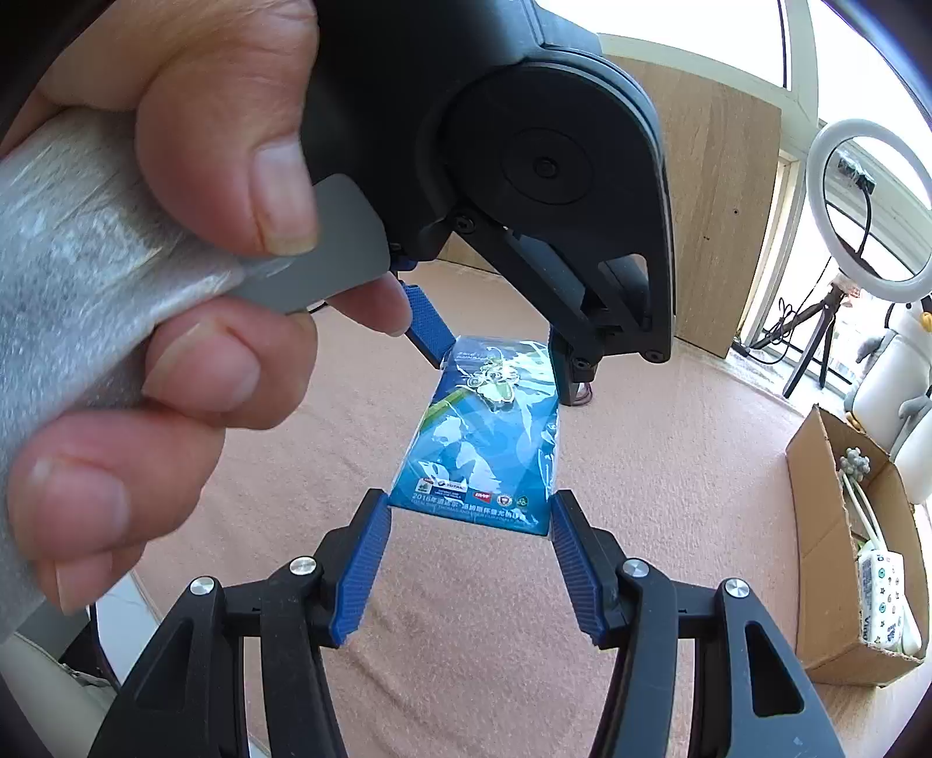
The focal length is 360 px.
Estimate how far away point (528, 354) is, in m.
0.17
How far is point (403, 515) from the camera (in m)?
0.21
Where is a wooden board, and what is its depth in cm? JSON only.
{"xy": [723, 219], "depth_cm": 32.6}
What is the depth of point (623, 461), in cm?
26.1
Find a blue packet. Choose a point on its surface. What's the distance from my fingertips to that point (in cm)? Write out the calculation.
Where the fingertips would meet: at (467, 504), depth ≈ 12.9 cm
Blue packet: at (480, 459), depth ≈ 12.9 cm
Forward = object depth - fingertip depth = 12.9 - 12.9 = 0.0 cm
Right of the fingertips ≈ 0.5 cm
Down from the fingertips ≈ -1.7 cm
Distance = √(forward² + right² + down²) = √(0.0² + 0.5² + (-1.7)²) = 1.8 cm
